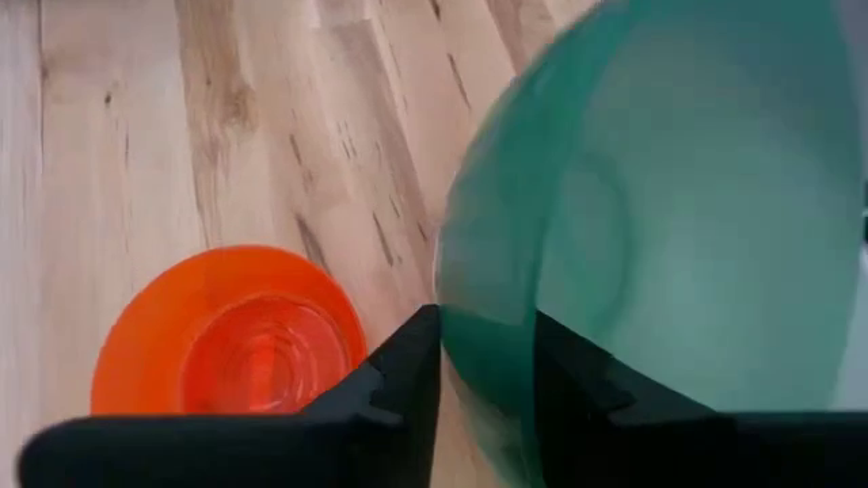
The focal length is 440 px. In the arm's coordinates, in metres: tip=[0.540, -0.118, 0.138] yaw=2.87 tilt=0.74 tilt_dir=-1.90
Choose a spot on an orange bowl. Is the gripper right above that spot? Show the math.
Orange bowl: at (236, 339)
Where the gripper would land: (445, 380)
Error right in the picture ≈ -0.114 m
Error up in the picture ≈ 0.020 m
Picture right, in the arm's axes = (cos(yaw), sin(yaw)) = (cos(2.87), sin(2.87)) = (-0.963, 0.268)
Picture up, in the arm's axes = (-sin(yaw), cos(yaw)) = (-0.268, -0.963)
Move = error right * picture right + error up * picture up = -0.114 * (-0.963, 0.268) + 0.020 * (-0.268, -0.963) = (0.104, -0.050) m
Goal = tip + move = (0.540, -0.118) + (0.104, -0.050) = (0.644, -0.168) m
Distance to move = sqrt(0.104^2 + (-0.050)^2) = 0.115 m
Lined up (within 0.02 m)? 0.115 >= 0.02, so no
